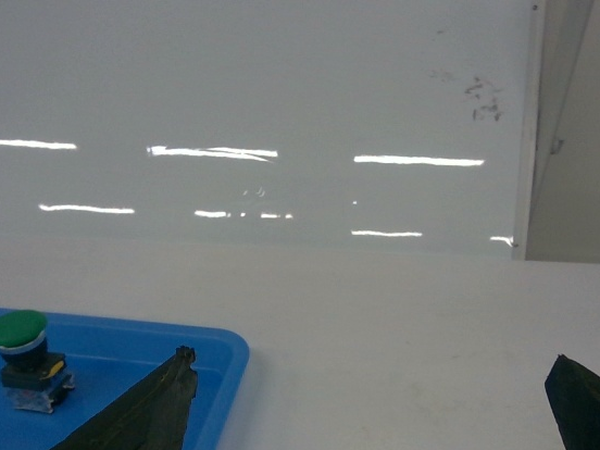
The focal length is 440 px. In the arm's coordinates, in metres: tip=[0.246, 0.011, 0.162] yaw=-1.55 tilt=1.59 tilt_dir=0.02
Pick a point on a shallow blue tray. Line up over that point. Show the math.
Shallow blue tray: at (110, 352)
Going straight down, the gripper lands: below the image
Offset right in the image ≈ -0.204 m
Offset up in the image ≈ 0.221 m
Image right, in the arm's axes = (cos(yaw), sin(yaw)) = (cos(-1.55), sin(-1.55)) = (0.021, -1.000)
Image up, in the arm's axes = (-sin(yaw), cos(yaw)) = (1.000, 0.021)
Move = offset right × image right + offset up × image up = -0.204 × (0.021, -1.000) + 0.221 × (1.000, 0.021) = (0.217, 0.209) m
Target = tip + move = (0.246, 0.011) + (0.217, 0.209) = (0.463, 0.220) m
Length of the move = √(0.217² + 0.209²) = 0.301 m
Lined up to begin with (within 0.02 m)? 0.301 ≥ 0.02, so no
